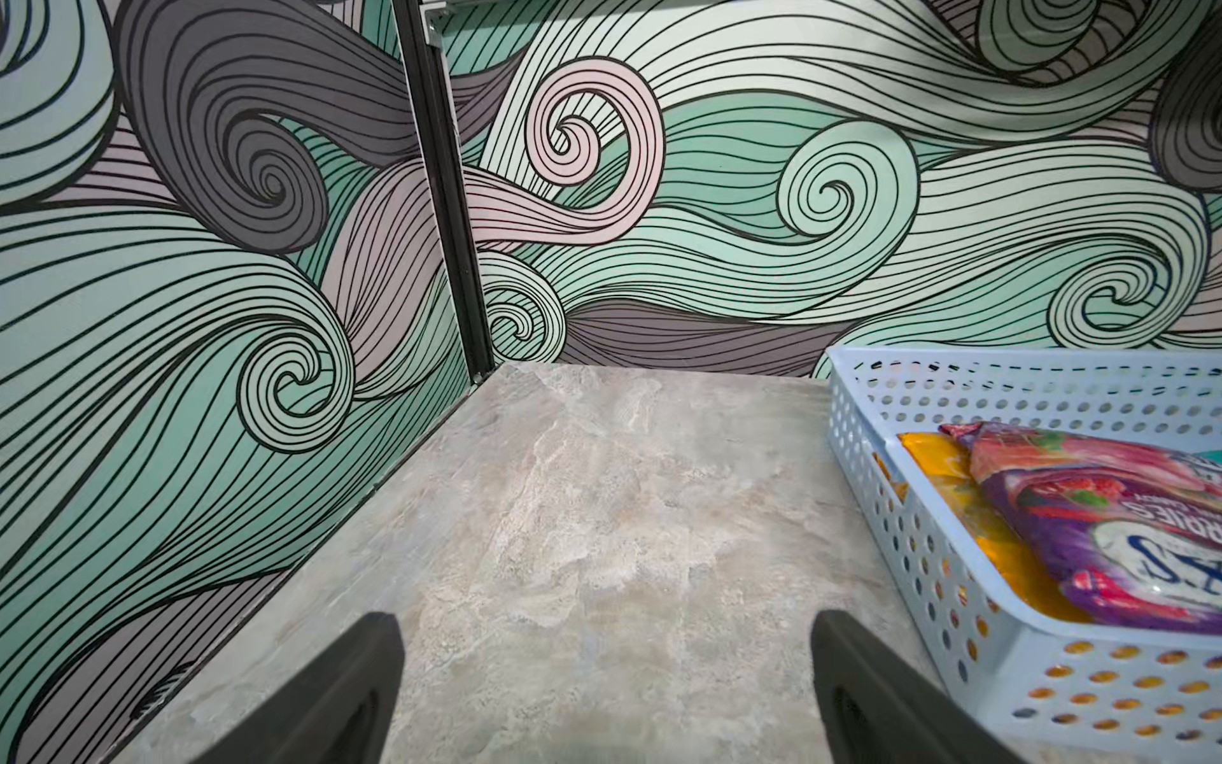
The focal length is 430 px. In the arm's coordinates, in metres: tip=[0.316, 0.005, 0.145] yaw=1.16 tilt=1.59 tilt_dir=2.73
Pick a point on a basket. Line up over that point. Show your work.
Basket: pixel (927, 529)
Where the gripper would land: below the picture
Error right in the picture: about 0.169 m
Error up in the picture: about 0.111 m
Picture right, in the arm's axes = (cos(yaw), sin(yaw)) = (cos(1.16), sin(1.16)) = (0.399, 0.917)
Picture up, in the arm's axes = (-sin(yaw), cos(yaw)) = (-0.917, 0.399)
Move = error right * picture right + error up * picture up = 0.169 * (0.399, 0.917) + 0.111 * (-0.917, 0.399) = (-0.034, 0.199) m
Target = tip + move = (0.316, 0.005) + (-0.034, 0.199) = (0.282, 0.204) m
Distance to move = sqrt((-0.034)^2 + 0.199^2) = 0.202 m
Lined up before the move (within 0.02 m)? 0.202 >= 0.02, so no
